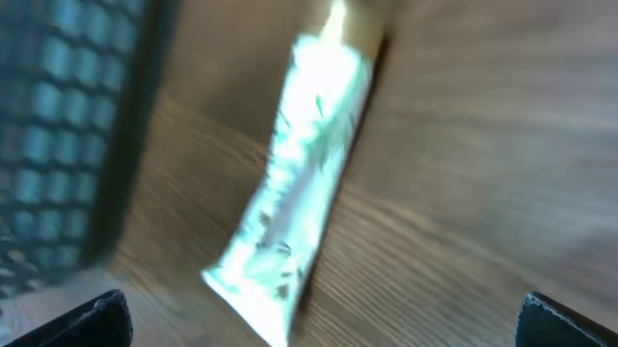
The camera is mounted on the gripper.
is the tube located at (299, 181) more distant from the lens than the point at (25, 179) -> No
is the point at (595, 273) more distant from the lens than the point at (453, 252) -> No
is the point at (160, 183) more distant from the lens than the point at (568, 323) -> Yes
